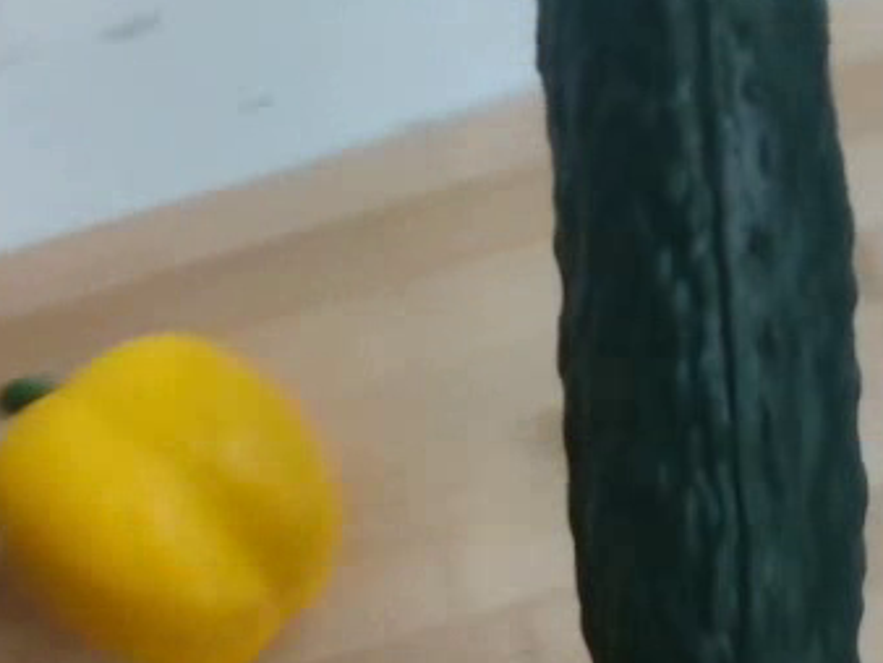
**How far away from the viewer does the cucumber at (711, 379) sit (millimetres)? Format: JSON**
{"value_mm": 154}

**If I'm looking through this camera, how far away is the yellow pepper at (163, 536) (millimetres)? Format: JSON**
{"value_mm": 353}

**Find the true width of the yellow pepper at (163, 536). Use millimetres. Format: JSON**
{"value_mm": 77}

